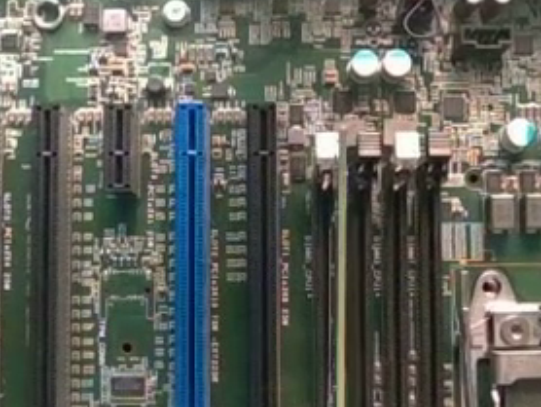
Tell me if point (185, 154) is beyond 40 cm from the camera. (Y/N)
N.
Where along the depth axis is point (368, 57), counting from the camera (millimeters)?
224 mm.
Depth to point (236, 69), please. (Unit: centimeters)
23.2 cm.
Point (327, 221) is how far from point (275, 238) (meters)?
0.017 m.
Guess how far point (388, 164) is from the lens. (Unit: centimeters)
22.0 cm.
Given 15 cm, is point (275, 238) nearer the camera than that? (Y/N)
N.
